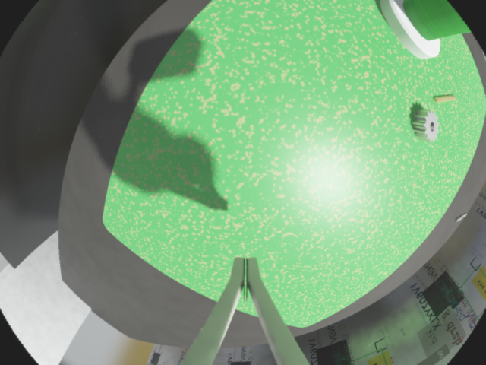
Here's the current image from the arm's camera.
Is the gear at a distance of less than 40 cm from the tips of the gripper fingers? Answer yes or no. yes
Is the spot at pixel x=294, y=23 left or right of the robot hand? right
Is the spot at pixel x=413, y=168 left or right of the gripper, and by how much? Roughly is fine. right: 19 cm
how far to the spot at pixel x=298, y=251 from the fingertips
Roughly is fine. ~9 cm
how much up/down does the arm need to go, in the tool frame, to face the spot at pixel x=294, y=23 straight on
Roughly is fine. up: 18 cm
